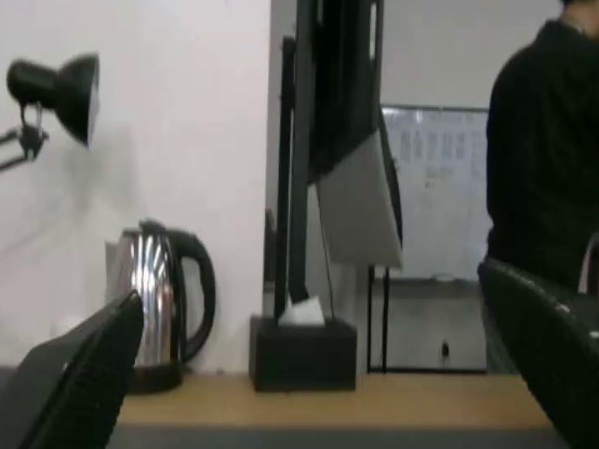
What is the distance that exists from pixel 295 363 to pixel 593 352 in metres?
0.691

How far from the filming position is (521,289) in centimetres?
10.5

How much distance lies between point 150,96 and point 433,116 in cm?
232.5

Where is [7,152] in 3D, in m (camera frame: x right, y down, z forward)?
(-0.587, -0.110, 0.781)

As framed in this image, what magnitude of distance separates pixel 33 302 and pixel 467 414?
2.768ft

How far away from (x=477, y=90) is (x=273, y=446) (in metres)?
2.836

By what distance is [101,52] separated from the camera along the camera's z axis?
2.668 ft

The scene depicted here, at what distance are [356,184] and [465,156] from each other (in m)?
1.276

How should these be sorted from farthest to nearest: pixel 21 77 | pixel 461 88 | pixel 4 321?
pixel 461 88 > pixel 4 321 > pixel 21 77

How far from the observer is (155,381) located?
0.685 metres

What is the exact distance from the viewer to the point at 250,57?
2.792ft

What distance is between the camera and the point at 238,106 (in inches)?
33.40

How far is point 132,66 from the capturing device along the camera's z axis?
0.821 metres

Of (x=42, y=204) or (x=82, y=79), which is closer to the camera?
(x=82, y=79)

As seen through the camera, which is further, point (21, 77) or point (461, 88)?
point (461, 88)

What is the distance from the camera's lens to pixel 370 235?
6.416ft

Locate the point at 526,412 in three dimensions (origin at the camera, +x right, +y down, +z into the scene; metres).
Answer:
(0.389, 0.244, 0.707)

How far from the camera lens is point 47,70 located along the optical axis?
625 millimetres

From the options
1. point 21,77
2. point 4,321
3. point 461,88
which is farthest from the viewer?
point 461,88

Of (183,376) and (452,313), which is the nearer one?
(183,376)

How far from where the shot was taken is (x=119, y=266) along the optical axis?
69.2 centimetres

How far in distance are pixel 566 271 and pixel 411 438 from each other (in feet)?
2.555

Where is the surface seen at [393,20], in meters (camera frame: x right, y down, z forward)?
(0.639, -1.041, 2.864)
